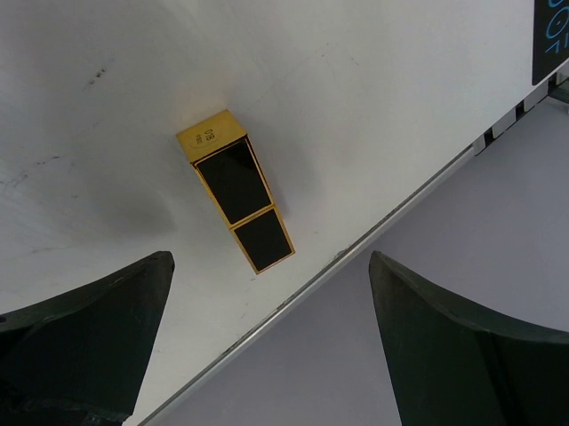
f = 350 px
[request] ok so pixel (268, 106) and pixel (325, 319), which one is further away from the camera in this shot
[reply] pixel (325, 319)
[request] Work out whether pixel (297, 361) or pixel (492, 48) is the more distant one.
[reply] pixel (297, 361)
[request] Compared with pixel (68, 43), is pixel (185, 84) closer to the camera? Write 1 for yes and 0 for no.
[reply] 0
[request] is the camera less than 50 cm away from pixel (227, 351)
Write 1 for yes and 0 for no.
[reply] 1
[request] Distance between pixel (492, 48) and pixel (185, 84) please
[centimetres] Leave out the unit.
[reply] 15.8
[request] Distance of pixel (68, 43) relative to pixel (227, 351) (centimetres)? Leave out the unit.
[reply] 22.1
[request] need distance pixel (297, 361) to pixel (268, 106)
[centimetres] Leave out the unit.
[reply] 21.5
